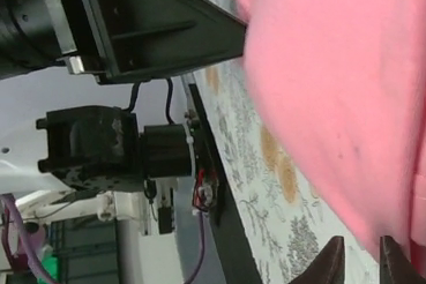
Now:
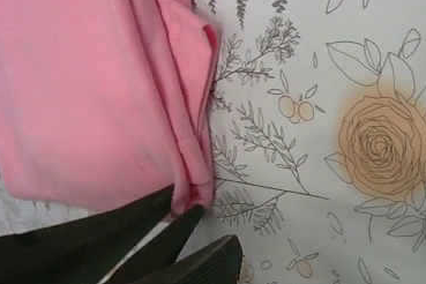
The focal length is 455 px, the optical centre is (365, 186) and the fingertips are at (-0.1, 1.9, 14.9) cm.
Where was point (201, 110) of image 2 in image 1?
out of view
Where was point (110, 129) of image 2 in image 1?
[328, 80]
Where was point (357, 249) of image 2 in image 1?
out of view
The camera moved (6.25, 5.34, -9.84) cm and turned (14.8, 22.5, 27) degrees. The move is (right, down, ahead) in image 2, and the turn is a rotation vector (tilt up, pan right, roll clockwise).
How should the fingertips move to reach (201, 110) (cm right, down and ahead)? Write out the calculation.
Match in image 1: out of view, so can't triangulate
Depth ~ 21.6 cm
Right of the camera = (x - centre x) * depth / focal length = (201 - 365) * 21.6 / 455 = -7.8 cm
Down from the camera = (y - centre y) * depth / focal length = (110 - 186) * 21.6 / 455 = -3.6 cm
From the fingertips = (right, down, depth) - fingertips = (-7.8, -3.6, 21.6) - (-0.1, 1.9, 14.9) = (-7.7, -5.5, 6.7) cm
Is that point where the fingertips would close? no
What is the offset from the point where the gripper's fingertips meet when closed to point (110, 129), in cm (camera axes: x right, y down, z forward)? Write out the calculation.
Match in image 1: (328, 80)
Lens distortion: small
Without the rotation = (328, 80) rotated by (-14.8, -22.5, -27) degrees = (118, 267)
Parallax in y = 267 - 129 = 138 px
Pixels from centre = 267 - 186 = 81 px
Depth = (focal length * move down - pixels from centre * move ahead) / parallax = (455 * 5.34 - 81 * (-9.84)) / 138 = (2429.7 - (-797.04)) / 138 = 3226.74 / 138 = 23.4 cm
Right of the camera ~ -13.3 cm
Down from the camera ~ -2.9 cm
From the fingertips = (right, down, depth) - fingertips = (-13.3, -2.9, 23.4) - (-0.1, 1.9, 14.9) = (-13.2, -4.8, 8.5) cm
Is that point where the fingertips would close? no
